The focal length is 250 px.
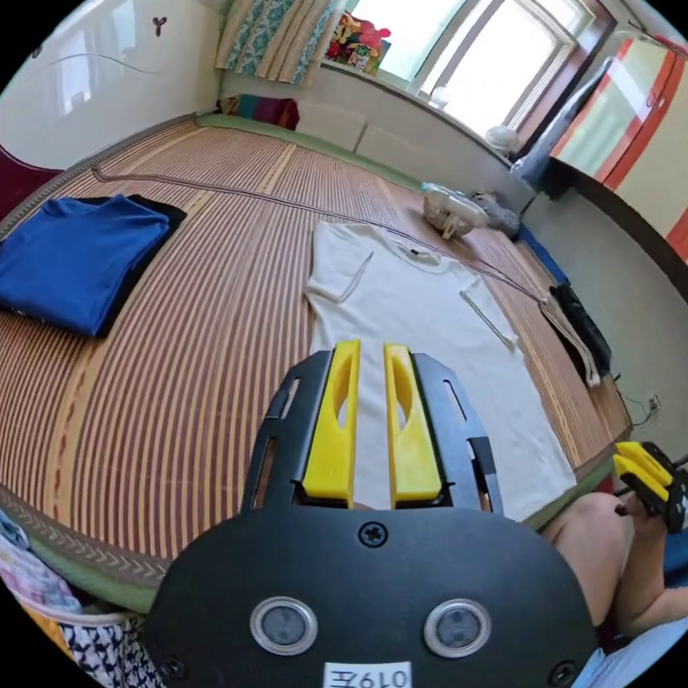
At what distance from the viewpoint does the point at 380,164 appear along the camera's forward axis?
1.63 meters

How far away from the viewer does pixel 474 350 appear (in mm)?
585

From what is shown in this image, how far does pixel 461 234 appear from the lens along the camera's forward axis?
3.733ft

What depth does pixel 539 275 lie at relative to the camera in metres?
1.47

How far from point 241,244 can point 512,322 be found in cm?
91.5

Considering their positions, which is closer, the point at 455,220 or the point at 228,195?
the point at 228,195

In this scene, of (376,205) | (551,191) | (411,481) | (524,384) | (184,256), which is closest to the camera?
(411,481)

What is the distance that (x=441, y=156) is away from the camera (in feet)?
5.34

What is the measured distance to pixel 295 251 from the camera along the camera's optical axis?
22.19 inches

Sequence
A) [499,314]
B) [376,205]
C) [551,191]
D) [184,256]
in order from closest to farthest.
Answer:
1. [184,256]
2. [499,314]
3. [376,205]
4. [551,191]

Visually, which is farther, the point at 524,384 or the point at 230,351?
the point at 524,384

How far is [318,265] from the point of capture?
523 mm

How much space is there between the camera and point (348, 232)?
2.189ft

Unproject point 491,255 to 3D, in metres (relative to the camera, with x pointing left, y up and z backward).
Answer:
(-0.850, 0.520, -1.220)

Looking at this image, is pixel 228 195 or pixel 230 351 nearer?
pixel 230 351

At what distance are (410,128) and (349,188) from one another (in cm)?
120.5

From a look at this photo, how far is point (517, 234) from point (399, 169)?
48.89 inches

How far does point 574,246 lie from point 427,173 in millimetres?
1473

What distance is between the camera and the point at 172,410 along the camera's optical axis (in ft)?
0.92

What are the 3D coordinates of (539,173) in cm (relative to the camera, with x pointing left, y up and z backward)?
(-155.5, 140.9, -130.7)

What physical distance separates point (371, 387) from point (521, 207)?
9.203ft

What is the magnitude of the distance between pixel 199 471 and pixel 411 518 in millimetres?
309

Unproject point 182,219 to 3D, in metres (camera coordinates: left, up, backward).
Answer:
(0.393, 0.294, -0.480)
